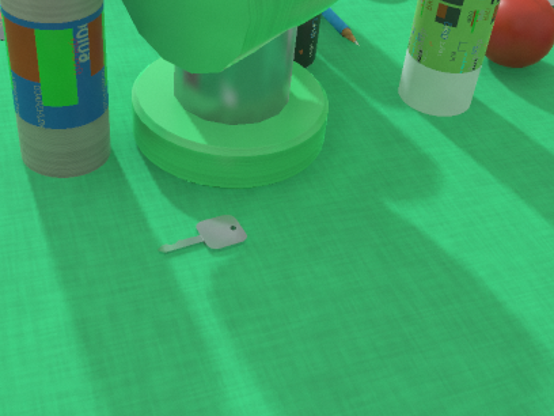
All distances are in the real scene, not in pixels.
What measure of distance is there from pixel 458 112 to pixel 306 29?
138 millimetres

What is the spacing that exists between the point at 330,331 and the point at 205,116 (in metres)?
0.17

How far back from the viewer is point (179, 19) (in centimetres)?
49.1

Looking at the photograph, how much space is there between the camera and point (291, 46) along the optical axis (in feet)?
1.77

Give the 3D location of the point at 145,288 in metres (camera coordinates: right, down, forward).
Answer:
(-0.076, 0.047, 0.480)

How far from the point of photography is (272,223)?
0.53 m

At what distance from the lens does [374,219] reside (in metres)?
0.54

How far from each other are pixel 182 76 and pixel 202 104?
0.02 metres

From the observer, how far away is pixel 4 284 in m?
0.47

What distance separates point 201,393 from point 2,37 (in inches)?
15.13

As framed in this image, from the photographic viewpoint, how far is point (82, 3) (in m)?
0.47

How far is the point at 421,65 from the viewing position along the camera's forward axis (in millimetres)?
624

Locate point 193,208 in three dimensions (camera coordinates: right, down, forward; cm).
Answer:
(-5.4, 0.0, 53.6)

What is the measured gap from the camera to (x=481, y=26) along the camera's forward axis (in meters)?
0.59
